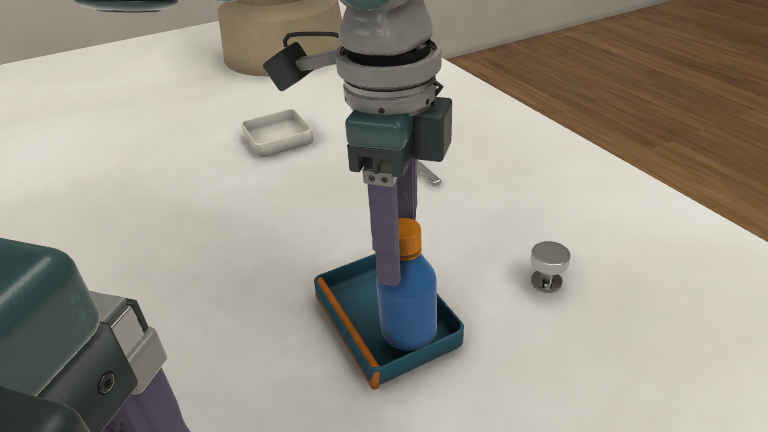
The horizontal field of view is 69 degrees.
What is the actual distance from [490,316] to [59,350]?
49.4 cm

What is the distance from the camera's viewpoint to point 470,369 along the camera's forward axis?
0.51m

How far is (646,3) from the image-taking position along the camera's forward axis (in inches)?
144.55

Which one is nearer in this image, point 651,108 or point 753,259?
point 753,259

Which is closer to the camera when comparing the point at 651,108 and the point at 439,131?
the point at 439,131

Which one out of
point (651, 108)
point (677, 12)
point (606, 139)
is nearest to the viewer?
point (606, 139)

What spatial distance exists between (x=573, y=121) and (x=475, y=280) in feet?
6.87

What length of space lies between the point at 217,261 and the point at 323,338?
0.594ft

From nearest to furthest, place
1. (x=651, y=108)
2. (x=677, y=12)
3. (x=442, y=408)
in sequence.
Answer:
(x=442, y=408), (x=651, y=108), (x=677, y=12)

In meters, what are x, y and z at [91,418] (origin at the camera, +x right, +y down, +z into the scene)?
(-0.056, 0.039, 0.108)

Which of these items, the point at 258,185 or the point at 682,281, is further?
the point at 258,185

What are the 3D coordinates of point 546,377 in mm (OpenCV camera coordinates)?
(144, 143, 497)

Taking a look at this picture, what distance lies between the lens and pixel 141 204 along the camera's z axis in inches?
29.70

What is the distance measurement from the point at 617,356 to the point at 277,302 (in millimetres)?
336

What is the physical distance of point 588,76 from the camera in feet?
9.42

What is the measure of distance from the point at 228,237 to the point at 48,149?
0.42 metres

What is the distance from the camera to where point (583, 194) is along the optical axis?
0.71 meters

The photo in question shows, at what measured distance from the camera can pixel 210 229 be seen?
27.59 inches

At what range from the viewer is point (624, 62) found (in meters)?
2.99

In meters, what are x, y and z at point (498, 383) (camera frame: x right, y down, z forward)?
(0.101, 0.147, 0.495)

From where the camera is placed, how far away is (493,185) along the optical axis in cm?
74.3

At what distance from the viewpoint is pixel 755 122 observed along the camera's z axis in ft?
7.87

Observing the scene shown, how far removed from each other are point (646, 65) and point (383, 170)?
9.832 ft
